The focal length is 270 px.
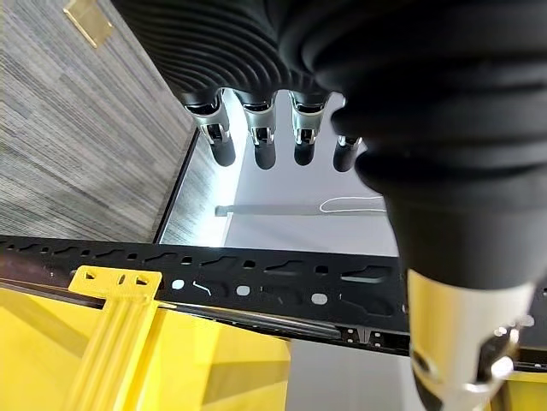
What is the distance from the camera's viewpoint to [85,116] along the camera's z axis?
0.673m

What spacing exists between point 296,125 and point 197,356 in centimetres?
21.4

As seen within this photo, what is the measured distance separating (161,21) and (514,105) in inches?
3.02

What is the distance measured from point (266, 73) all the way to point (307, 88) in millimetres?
16

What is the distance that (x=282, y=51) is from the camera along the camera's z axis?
63 mm

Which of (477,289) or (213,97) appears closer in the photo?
(477,289)

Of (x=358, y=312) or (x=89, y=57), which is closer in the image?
(x=358, y=312)

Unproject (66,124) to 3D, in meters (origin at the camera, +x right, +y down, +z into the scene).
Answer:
(-0.509, -0.236, 0.633)

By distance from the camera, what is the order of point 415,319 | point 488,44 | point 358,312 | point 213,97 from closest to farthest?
1. point 488,44
2. point 415,319
3. point 213,97
4. point 358,312

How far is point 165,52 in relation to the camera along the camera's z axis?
0.252ft

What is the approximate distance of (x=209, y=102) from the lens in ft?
0.345

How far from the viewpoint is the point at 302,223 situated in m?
1.125

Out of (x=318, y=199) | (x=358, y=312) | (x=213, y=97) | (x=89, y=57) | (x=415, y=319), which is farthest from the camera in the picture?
(x=318, y=199)

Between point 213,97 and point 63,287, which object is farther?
point 63,287

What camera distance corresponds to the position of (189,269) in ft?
0.693

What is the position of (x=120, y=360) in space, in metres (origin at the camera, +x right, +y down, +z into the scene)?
(-0.109, 0.093, 0.183)

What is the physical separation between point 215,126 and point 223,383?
0.877 feet

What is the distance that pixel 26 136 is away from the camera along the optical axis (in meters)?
0.560

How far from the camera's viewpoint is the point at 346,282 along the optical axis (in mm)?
183

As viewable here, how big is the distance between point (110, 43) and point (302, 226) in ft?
2.772

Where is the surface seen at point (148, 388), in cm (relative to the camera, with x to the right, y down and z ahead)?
(-9.3, 11.5, 18.8)

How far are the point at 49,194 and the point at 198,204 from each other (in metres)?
0.512

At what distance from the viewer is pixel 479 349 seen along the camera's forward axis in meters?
0.064
